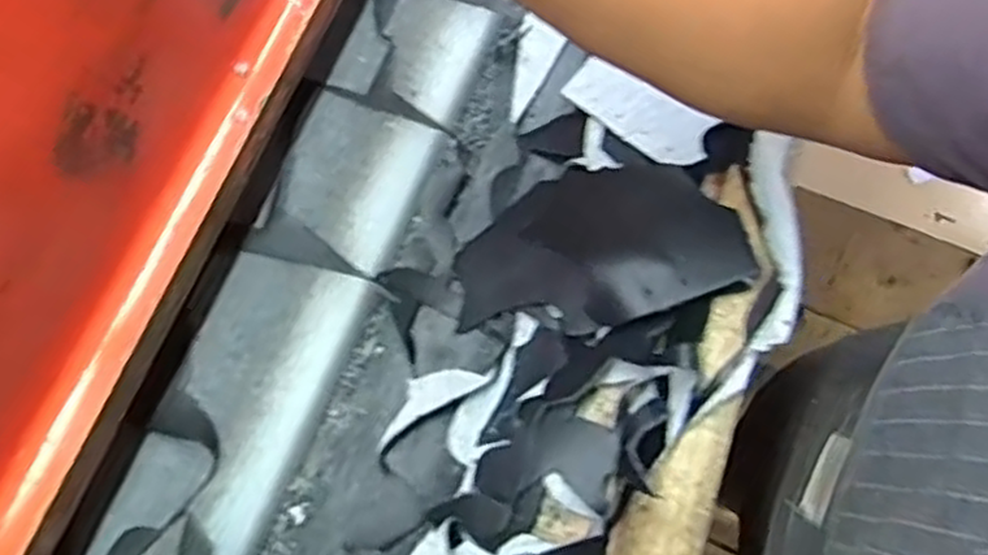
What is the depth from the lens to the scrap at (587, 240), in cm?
51.2
